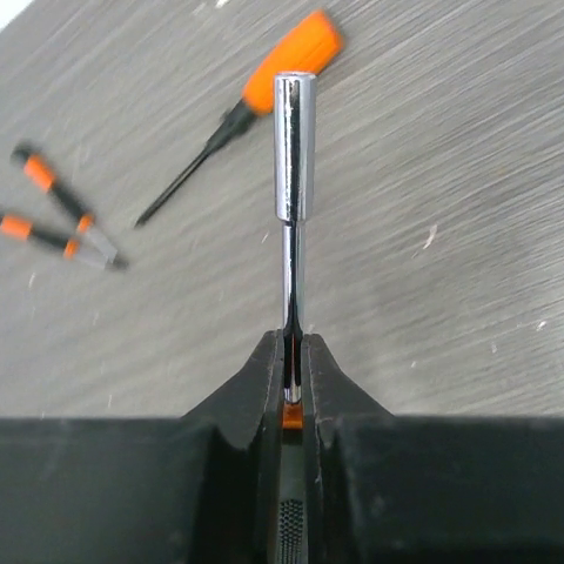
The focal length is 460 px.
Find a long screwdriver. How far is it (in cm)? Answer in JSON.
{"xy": [309, 47], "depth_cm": 26.0}
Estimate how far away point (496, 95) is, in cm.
24.2
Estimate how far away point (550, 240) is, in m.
0.233
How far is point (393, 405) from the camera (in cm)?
26.4
